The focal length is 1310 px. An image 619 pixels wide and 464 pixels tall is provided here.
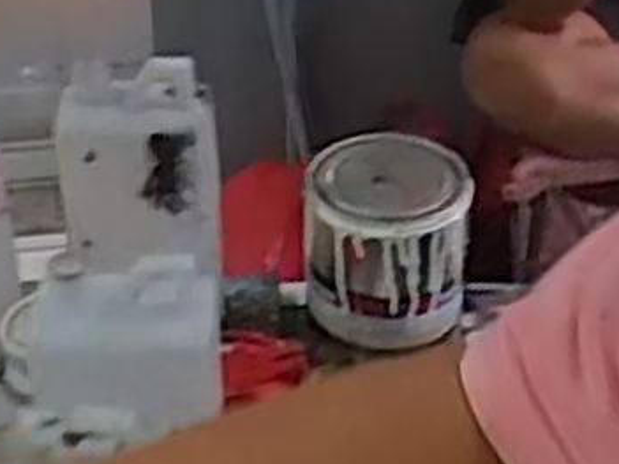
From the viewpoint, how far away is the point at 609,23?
165.4 cm

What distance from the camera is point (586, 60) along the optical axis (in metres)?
1.67

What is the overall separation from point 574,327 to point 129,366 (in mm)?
334

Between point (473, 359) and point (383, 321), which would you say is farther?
point (383, 321)

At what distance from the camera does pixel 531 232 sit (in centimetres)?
199.0

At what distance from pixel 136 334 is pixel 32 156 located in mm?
1760

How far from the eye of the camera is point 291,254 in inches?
77.15

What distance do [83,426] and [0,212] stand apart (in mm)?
308

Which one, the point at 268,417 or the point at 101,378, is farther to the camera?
the point at 101,378

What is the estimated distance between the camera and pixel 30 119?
2645 millimetres

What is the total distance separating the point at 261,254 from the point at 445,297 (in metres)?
1.12

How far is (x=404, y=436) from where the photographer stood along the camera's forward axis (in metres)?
0.37

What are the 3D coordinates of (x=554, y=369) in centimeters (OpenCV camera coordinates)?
(6.9, 3.8, 37.6)

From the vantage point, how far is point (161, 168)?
0.83 metres

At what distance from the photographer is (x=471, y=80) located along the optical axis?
158.5 centimetres

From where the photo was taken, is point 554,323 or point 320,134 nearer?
point 554,323

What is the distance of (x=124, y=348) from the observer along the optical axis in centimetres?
66.5

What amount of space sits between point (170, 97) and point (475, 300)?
0.30m

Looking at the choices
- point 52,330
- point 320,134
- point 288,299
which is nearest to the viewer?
point 52,330

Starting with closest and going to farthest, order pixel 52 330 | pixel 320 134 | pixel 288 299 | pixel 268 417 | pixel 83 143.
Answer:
pixel 268 417 → pixel 52 330 → pixel 83 143 → pixel 288 299 → pixel 320 134

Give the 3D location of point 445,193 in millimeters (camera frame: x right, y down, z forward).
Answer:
(90, -26, 878)

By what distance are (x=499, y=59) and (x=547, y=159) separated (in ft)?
0.74

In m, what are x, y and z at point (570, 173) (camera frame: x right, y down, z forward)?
(0.357, -0.081, 1.816)
